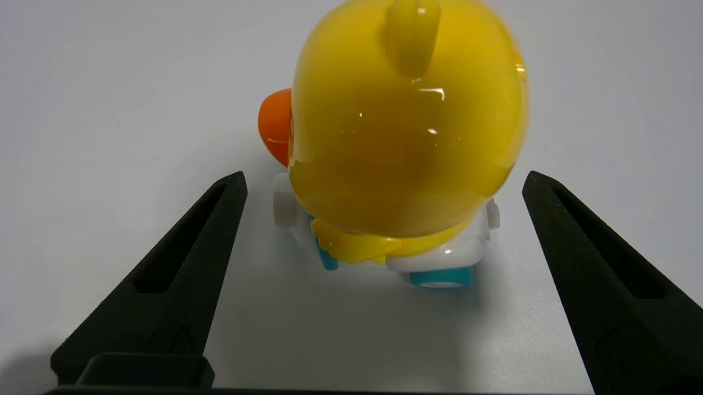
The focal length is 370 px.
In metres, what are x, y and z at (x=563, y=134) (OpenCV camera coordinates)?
(0.109, -0.032, 0.186)

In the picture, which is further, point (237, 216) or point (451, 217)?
point (237, 216)

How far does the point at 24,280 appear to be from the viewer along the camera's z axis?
6.94 inches

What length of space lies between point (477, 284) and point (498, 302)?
1.1 cm

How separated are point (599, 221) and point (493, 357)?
8.6cm

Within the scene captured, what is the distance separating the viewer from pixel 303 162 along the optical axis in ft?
0.248

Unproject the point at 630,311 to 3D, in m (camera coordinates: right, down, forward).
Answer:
(0.053, 0.022, 0.069)

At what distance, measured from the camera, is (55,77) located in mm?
221

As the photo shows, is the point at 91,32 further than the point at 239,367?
Yes

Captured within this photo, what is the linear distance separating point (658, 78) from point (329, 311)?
0.212 metres

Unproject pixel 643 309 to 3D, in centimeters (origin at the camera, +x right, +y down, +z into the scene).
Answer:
(5.5, 2.1, 6.8)

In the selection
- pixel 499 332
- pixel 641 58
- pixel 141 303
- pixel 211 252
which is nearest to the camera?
pixel 141 303

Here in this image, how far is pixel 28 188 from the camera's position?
19.4 centimetres

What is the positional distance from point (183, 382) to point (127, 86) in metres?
0.216

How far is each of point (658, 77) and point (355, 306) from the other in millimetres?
201

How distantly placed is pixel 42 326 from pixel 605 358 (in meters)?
0.219

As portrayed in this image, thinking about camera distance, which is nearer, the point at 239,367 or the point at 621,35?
the point at 239,367

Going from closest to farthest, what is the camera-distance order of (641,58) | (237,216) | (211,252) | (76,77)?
(211,252) < (237,216) < (641,58) < (76,77)

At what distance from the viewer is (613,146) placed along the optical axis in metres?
0.182

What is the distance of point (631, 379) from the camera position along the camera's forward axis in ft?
0.224

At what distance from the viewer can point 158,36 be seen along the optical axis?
0.228 m

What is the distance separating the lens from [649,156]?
178 mm

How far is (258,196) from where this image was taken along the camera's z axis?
0.184m
